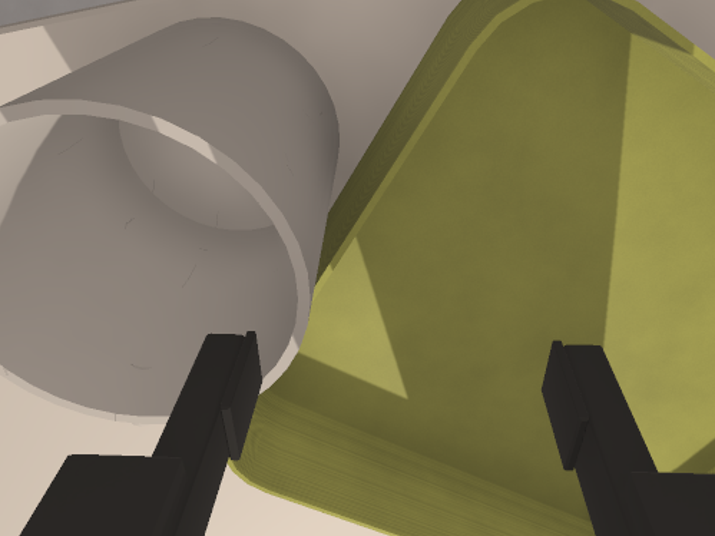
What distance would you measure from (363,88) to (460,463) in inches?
8.96

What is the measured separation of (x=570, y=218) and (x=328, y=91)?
0.392ft

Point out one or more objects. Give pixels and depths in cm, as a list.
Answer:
- bin (568, 247): 24.8 cm
- mug (138, 218): 22.4 cm

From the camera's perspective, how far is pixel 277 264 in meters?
0.210

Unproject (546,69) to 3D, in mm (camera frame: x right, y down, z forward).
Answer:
(73, -77, 206)

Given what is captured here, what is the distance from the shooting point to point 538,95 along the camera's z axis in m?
0.211

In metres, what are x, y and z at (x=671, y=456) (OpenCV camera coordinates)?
(0.186, 0.112, 0.322)

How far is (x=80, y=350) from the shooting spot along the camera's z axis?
6.67 inches

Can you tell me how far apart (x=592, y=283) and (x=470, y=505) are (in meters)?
0.147

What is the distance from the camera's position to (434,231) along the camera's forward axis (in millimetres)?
246

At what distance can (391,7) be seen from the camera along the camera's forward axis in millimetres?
199

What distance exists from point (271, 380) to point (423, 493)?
0.190 metres

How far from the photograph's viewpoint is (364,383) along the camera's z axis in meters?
0.298

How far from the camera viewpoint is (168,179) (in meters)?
0.236

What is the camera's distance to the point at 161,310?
0.196 metres
